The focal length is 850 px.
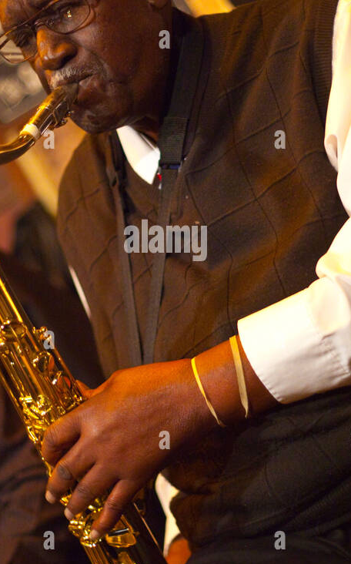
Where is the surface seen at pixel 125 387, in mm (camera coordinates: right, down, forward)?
(-93, 198, 1596)

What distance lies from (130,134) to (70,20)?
0.33 metres

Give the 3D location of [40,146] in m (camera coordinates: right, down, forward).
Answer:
(-0.55, -0.56, 3.47)

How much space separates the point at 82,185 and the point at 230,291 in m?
0.69

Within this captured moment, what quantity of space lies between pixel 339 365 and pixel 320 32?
0.70 m

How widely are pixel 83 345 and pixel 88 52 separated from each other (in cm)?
93

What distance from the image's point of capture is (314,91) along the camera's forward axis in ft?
5.65

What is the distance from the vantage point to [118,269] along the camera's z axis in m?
2.14

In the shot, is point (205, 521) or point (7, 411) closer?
point (205, 521)

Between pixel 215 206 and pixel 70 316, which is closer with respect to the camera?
pixel 215 206

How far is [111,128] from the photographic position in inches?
75.6

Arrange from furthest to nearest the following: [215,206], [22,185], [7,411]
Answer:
[22,185] → [7,411] → [215,206]

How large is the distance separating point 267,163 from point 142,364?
55 centimetres

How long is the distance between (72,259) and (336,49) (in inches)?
37.3

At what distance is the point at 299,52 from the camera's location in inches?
68.4

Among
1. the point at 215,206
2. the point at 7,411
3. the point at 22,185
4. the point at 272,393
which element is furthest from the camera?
the point at 22,185

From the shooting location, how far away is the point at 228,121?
188 centimetres

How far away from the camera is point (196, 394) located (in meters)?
1.55

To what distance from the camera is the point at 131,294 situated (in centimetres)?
204

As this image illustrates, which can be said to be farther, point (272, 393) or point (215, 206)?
point (215, 206)

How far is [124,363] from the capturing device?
2105 mm

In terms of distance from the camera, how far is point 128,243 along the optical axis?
208 cm

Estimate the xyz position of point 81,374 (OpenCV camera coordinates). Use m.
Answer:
(-0.27, 0.27, 2.44)
